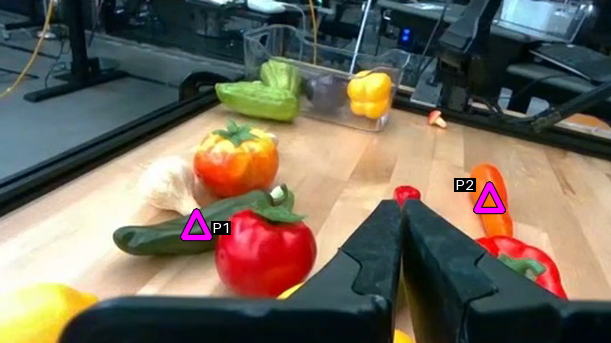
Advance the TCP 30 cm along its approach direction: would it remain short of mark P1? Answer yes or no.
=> No
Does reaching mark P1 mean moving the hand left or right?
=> left
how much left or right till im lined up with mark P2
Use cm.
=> 12.9 to the right
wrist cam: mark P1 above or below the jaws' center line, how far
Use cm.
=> 11.5 down
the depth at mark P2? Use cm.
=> 45.3
